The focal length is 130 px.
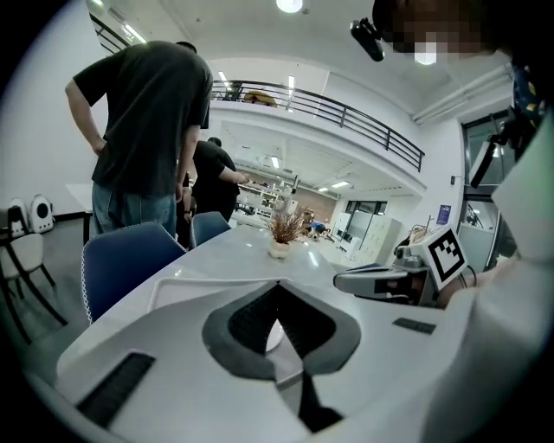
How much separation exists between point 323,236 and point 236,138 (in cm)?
513.4

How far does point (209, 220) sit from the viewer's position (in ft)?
2.232

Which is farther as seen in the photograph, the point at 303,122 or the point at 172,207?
the point at 303,122

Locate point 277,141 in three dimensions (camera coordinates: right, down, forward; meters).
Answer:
(0.035, -1.947, 2.965)

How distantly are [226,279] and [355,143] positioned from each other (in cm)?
294.6

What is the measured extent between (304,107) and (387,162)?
2.135 m

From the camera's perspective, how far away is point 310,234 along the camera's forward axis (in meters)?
5.553

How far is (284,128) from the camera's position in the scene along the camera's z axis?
7.201 ft

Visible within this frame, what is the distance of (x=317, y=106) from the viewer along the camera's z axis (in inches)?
88.53

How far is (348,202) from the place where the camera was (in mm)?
5065

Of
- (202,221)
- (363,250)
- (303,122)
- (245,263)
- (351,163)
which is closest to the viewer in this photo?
(245,263)

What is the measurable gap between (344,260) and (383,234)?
1.433 meters

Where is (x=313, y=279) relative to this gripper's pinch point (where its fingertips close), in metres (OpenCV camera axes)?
(0.152, 0.200, 0.407)

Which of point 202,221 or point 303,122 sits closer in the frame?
point 202,221

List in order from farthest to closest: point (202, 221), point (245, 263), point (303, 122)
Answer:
point (303, 122) → point (202, 221) → point (245, 263)

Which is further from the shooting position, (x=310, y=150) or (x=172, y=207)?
(x=310, y=150)

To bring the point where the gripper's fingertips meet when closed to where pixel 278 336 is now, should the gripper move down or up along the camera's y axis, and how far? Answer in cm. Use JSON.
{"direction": "down", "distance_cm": 18.9}

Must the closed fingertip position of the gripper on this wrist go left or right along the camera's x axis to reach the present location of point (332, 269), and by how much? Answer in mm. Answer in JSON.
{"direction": "right", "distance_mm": 307}

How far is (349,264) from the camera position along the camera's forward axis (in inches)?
139.21

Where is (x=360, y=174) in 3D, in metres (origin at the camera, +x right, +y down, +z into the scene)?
(2.336, -1.257, 3.148)

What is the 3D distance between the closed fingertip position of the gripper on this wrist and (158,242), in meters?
0.474

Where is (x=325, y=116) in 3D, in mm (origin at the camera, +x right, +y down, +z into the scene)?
(1072, -2227, 2281)

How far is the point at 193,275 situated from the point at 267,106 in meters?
2.914

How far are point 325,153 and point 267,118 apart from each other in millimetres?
1594

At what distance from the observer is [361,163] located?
7.654 feet

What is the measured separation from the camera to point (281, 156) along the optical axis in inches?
148.41

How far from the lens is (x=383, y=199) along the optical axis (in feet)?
11.809
